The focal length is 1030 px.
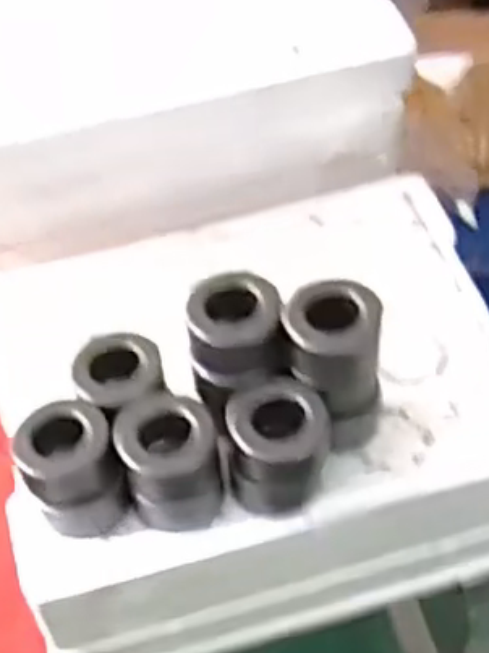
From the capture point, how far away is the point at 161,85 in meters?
0.827

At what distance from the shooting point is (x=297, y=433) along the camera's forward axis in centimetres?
63.5

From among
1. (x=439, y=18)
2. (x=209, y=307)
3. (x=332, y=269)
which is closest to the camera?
(x=209, y=307)

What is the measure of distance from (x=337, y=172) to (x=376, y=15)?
125mm

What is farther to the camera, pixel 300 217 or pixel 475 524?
pixel 300 217

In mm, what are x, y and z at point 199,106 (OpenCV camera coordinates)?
(-34, -167, 809)

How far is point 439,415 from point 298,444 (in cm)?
12.9

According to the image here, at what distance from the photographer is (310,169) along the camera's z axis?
2.845ft

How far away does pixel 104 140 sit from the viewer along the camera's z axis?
81.5cm

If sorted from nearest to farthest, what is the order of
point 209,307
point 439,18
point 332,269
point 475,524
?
point 209,307, point 475,524, point 332,269, point 439,18

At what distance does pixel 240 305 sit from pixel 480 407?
193 mm

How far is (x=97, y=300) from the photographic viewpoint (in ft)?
2.562

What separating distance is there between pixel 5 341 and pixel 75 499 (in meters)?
0.185

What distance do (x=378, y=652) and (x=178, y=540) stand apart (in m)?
0.850

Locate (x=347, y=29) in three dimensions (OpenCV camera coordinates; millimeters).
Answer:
(81, -231, 842)

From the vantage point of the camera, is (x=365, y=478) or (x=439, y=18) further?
(x=439, y=18)

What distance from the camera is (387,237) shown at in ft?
2.692

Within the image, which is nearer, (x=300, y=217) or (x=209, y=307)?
(x=209, y=307)

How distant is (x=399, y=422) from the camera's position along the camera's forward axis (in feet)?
2.327

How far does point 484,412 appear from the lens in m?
0.714

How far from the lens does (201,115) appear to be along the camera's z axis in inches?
32.07

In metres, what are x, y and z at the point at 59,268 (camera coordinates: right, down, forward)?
(-0.141, -0.044, 0.792)

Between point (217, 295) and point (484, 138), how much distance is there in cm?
98.5
